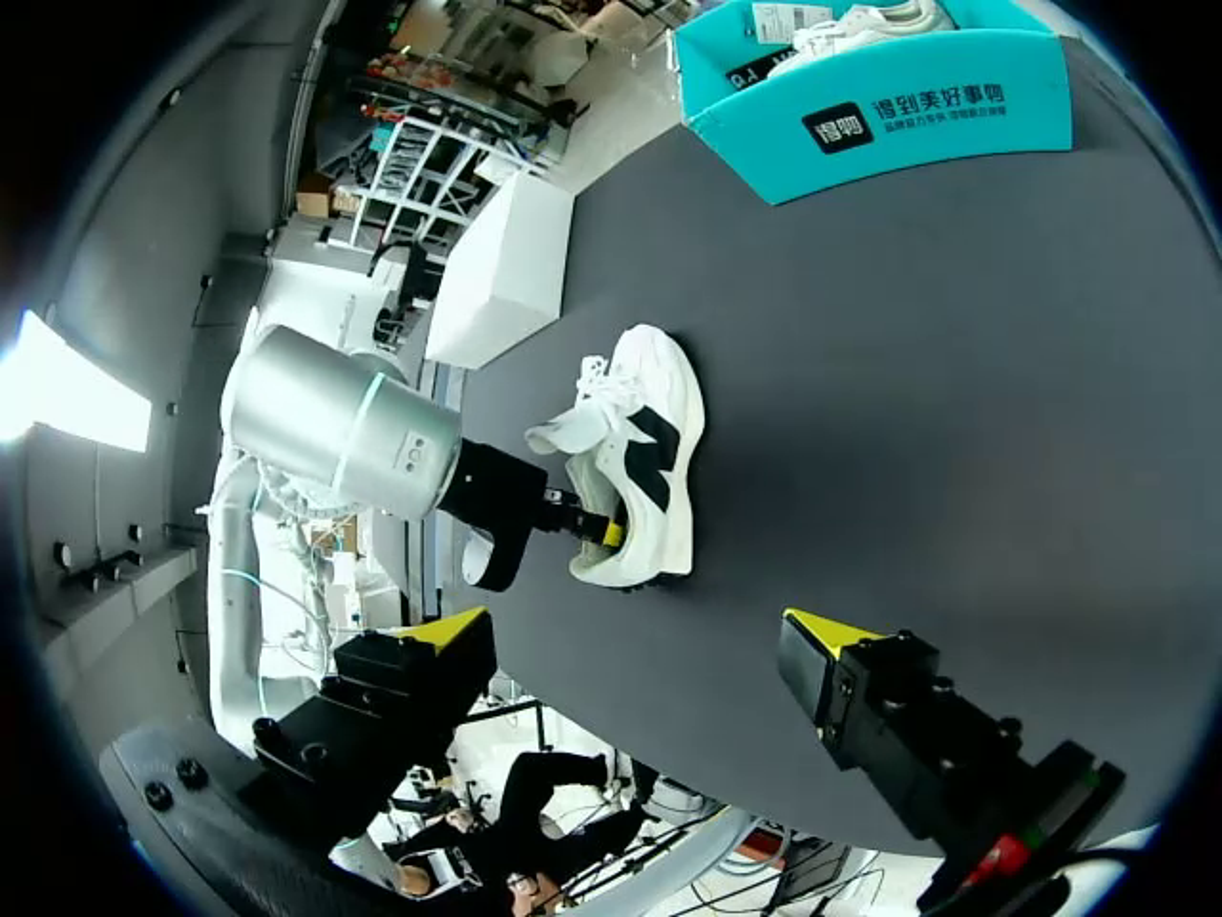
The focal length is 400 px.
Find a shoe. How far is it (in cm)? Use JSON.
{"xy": [631, 434], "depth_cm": 39.1}
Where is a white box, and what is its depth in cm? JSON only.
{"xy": [503, 285], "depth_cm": 57.3}
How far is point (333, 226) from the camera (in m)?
3.097
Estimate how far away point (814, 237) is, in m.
0.335
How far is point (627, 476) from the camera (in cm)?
37.5
